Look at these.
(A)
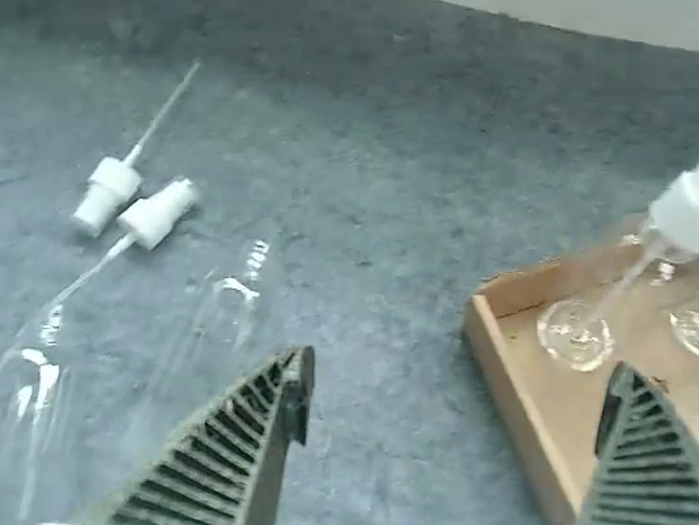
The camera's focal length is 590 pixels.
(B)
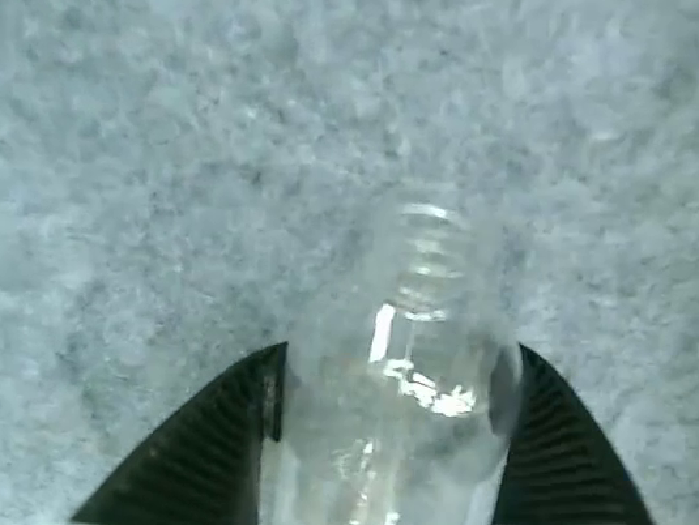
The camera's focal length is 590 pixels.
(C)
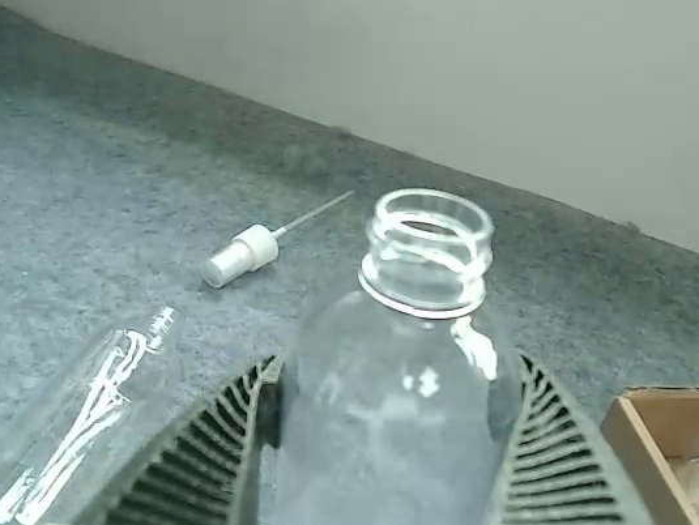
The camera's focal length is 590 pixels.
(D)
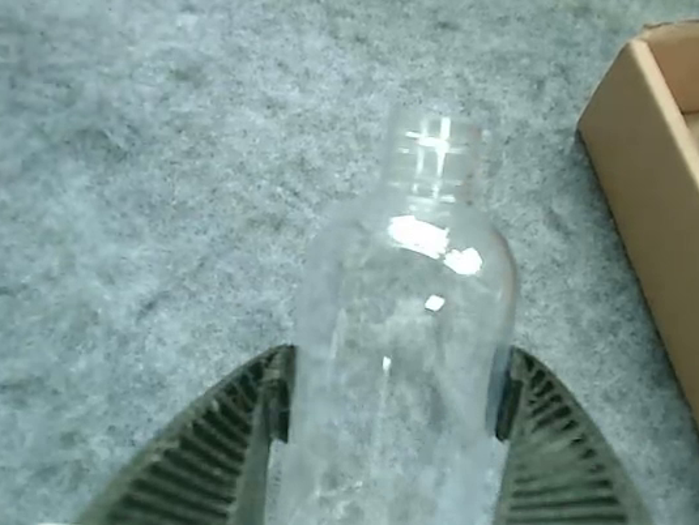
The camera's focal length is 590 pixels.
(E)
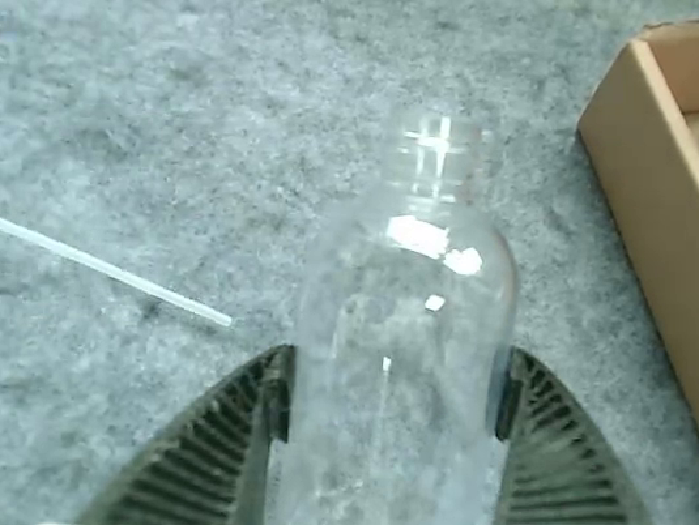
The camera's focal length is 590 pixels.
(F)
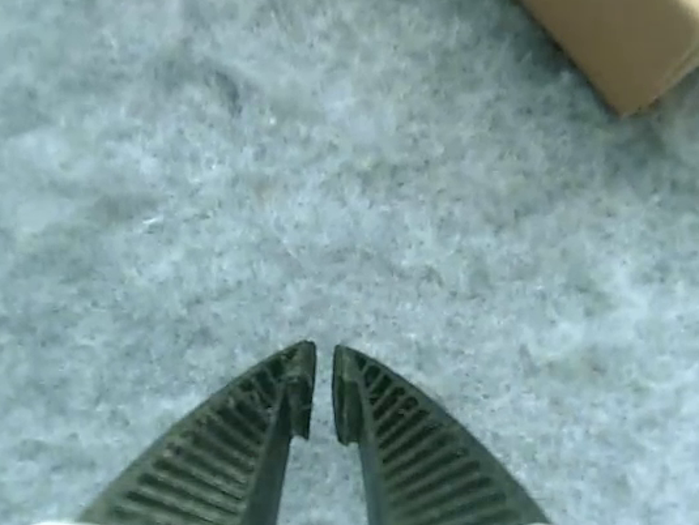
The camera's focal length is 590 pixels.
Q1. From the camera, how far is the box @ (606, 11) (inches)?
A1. About 4.6 inches.

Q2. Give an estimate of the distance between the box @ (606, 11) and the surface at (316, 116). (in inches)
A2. Around 2.7 inches, point to point.

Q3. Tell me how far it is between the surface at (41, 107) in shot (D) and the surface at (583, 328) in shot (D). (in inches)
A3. I'd say 7.2 inches.

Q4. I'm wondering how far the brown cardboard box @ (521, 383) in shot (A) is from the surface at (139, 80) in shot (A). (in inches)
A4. 11.8 inches

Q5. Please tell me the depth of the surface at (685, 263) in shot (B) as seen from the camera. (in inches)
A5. The depth is 4.4 inches.

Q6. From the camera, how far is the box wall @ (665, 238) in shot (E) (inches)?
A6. Looks like 6.4 inches.

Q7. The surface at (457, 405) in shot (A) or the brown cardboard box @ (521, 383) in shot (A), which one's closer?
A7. The brown cardboard box @ (521, 383) in shot (A) is nearer the lens.

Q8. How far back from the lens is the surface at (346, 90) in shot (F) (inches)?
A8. The depth is 5.8 inches.

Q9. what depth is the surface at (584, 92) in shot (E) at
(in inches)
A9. I'd estimate 8.2 inches.

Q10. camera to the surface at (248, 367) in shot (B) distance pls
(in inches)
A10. The depth is 4.5 inches.

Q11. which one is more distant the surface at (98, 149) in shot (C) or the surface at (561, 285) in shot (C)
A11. It would be the surface at (98, 149) in shot (C).

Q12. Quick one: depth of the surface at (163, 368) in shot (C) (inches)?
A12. It's roughly 10.9 inches from the lens.

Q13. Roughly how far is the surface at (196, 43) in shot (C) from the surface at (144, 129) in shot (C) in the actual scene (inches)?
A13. Around 5.1 inches, point to point.

